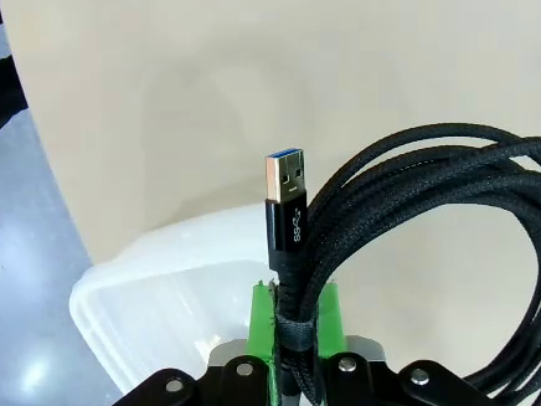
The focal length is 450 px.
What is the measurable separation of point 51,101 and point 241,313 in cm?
29.1

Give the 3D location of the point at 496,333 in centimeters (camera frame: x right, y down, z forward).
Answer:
(25.3, 14.8, 44.9)

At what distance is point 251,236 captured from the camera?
312 mm

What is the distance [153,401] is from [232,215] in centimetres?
30.0

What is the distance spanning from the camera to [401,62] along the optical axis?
33.8 cm

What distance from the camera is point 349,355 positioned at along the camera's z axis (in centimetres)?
10.9

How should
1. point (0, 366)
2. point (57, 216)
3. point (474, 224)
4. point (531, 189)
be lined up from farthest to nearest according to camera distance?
point (0, 366), point (57, 216), point (474, 224), point (531, 189)

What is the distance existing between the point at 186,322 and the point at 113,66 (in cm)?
27.5

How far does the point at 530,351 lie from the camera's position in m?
0.14

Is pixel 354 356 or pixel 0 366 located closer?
pixel 354 356

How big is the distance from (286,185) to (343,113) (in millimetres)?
255

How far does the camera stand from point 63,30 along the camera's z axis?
363 mm

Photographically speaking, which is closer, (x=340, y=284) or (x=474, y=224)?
(x=474, y=224)

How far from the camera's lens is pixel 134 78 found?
37.6cm

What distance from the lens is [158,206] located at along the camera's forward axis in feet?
1.42

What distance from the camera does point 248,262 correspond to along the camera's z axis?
1.435 ft

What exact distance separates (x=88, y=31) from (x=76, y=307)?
23.9 centimetres

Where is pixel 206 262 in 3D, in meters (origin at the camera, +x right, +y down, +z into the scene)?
(-0.045, 0.041, 0.310)

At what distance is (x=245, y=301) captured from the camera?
18.09 inches

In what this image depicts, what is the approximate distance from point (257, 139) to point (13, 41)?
265 millimetres

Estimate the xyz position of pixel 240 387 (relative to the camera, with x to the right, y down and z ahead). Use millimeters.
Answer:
(-8, 43, 100)

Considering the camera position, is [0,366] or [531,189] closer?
[531,189]

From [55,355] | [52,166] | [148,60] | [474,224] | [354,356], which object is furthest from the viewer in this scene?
[55,355]
